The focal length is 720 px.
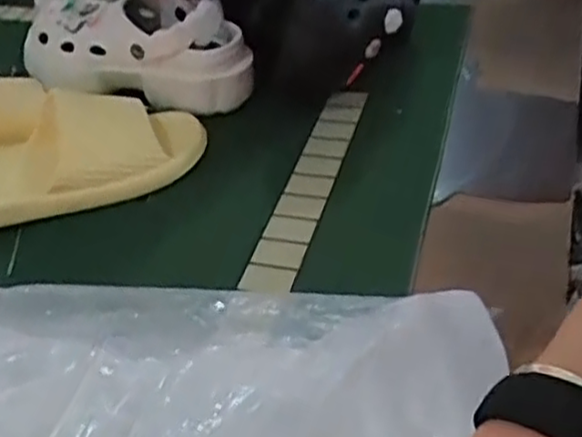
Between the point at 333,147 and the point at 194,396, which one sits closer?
the point at 194,396

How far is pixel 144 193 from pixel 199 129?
94mm

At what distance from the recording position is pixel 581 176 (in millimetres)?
931

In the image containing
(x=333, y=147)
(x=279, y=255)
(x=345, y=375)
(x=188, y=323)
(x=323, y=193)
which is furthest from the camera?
(x=333, y=147)

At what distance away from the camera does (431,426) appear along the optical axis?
390mm

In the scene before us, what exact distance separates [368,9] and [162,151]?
0.248 metres

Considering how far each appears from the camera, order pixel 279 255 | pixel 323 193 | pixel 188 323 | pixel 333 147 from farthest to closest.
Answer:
pixel 333 147 → pixel 323 193 → pixel 279 255 → pixel 188 323

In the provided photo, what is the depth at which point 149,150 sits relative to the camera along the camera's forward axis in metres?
0.644

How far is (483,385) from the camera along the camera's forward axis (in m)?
0.380

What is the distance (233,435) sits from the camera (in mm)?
396

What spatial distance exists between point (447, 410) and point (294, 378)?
8.8 centimetres

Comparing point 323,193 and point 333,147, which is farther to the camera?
point 333,147

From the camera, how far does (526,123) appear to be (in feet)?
2.646

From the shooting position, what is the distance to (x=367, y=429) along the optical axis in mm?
392

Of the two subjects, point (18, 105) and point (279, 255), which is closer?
point (279, 255)

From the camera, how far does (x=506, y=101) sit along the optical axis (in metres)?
0.753

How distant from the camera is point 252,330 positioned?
1.609 feet

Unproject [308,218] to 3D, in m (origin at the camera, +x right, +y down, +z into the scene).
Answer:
(0.015, 0.000, 0.610)

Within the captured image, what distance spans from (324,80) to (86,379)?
0.418m

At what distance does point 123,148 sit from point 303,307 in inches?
9.55

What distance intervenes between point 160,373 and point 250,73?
0.399 m

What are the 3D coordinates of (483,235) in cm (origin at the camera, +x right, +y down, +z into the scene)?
(16.1, 1.5, 60.9)

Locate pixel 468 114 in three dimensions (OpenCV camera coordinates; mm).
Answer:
(186, -109, 760)
